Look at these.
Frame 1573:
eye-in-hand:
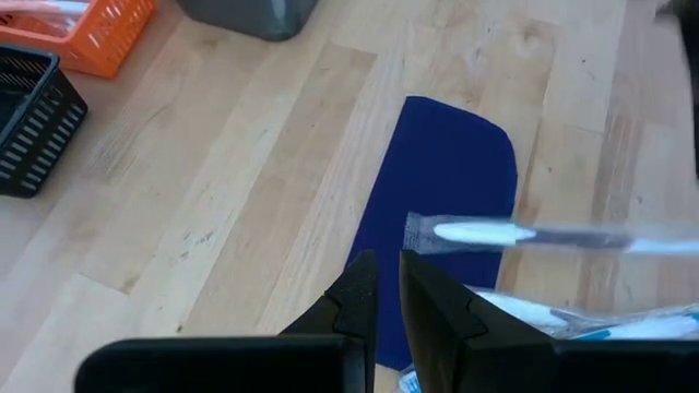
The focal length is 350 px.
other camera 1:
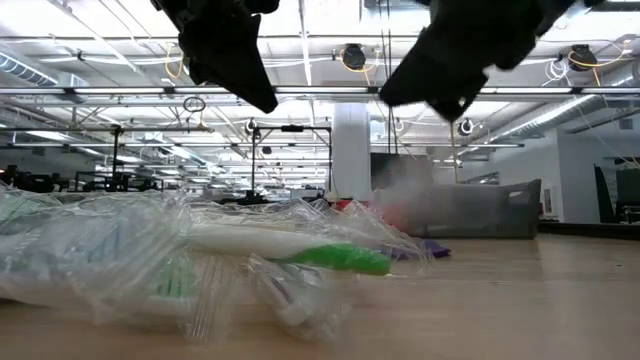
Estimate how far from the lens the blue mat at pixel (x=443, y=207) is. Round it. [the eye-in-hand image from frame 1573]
10 inches.
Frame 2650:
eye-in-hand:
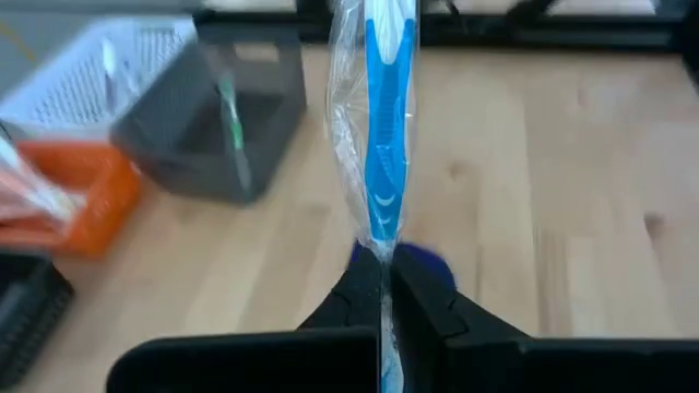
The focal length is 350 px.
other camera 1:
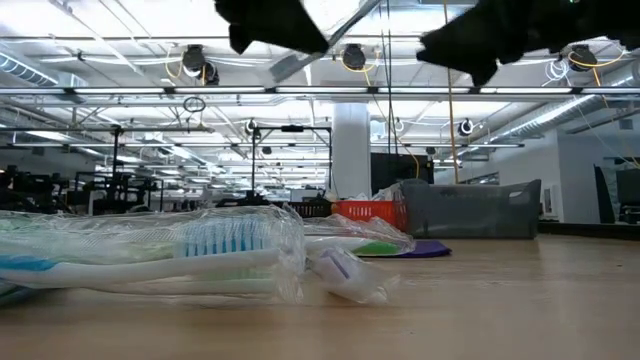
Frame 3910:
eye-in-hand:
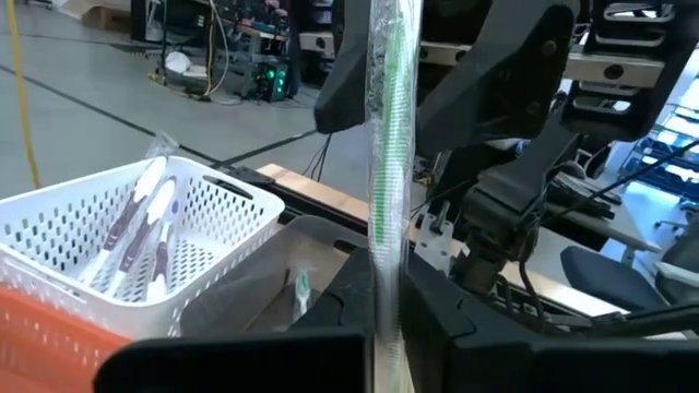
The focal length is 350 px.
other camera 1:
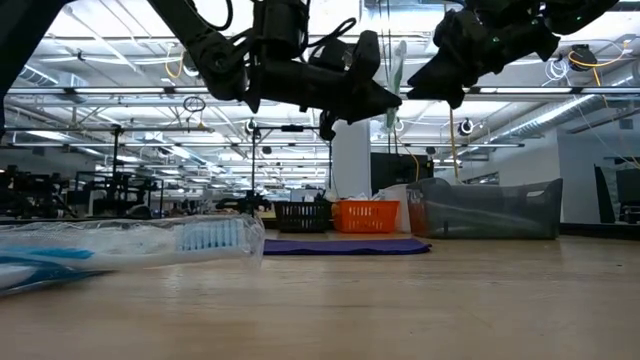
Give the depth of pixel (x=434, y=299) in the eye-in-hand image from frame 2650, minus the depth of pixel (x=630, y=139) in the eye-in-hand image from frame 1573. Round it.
-7 inches.
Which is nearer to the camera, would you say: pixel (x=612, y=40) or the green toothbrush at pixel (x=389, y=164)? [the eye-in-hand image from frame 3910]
The green toothbrush at pixel (x=389, y=164).
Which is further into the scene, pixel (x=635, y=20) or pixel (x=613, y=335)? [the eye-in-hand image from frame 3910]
Pixel (x=613, y=335).
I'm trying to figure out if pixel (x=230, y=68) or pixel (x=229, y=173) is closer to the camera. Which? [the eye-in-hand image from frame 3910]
Pixel (x=229, y=173).
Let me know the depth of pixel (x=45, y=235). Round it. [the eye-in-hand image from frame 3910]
10 inches.
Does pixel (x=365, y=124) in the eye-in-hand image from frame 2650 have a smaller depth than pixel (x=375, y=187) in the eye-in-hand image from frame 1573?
Yes.
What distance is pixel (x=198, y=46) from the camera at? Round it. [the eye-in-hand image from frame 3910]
161 inches.
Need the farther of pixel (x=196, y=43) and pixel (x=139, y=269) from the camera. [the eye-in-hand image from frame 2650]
Pixel (x=196, y=43).
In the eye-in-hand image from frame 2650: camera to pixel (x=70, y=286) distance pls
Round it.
12 inches.
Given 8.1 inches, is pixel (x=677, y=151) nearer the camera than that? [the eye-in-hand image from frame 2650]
No.
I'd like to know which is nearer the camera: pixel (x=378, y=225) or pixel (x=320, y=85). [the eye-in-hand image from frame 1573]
Pixel (x=378, y=225).
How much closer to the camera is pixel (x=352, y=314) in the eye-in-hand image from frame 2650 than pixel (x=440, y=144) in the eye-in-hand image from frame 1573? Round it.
8 inches.
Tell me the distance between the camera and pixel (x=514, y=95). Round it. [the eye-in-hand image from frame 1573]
11 inches.
